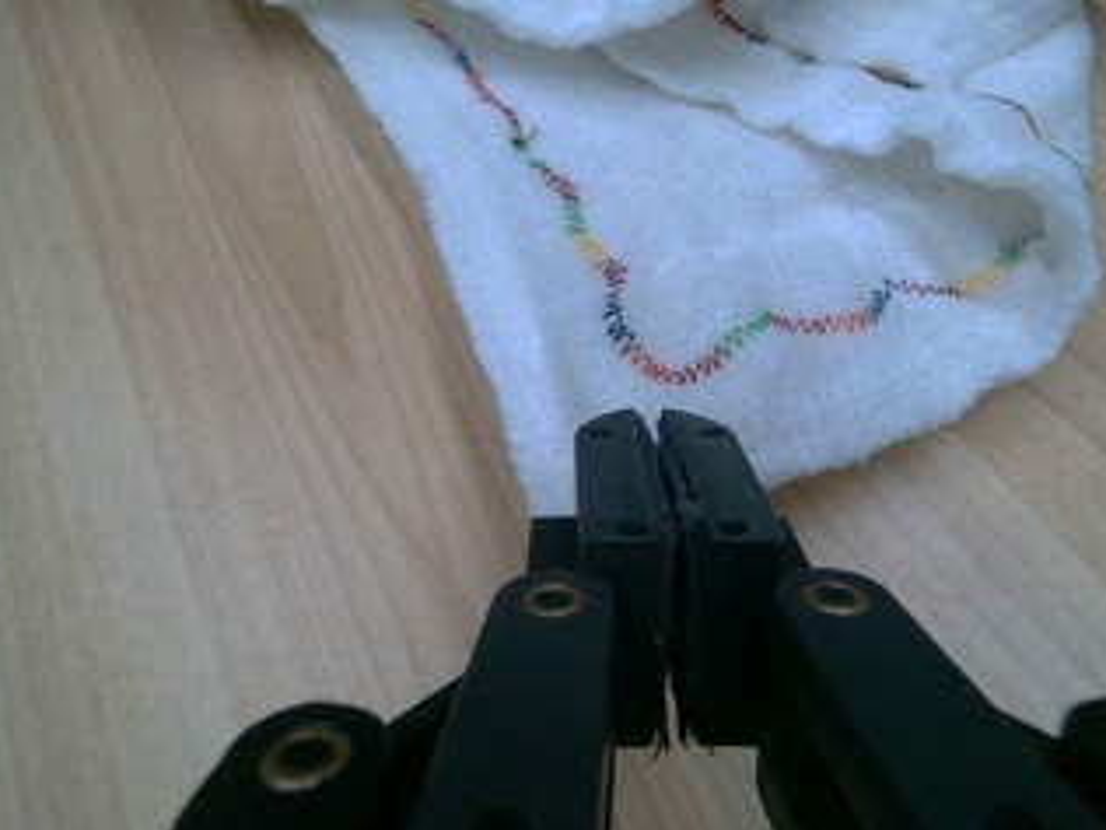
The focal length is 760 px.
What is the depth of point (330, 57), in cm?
19.2
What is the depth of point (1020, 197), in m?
0.139
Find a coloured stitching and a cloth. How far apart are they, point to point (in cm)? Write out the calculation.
Coloured stitching: at (841, 323), depth ≈ 13.1 cm
Cloth: at (761, 208), depth ≈ 15.3 cm
Offset across the image ≈ 2.7 cm
Depth offset = 15.3 - 13.1 = 2.2 cm
Straight-line distance = sqrt(offset across the image^2 + depth offset^2) = sqrt(2.7^2 + 2.2^2) = 3.5 cm
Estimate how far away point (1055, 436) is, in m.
0.140
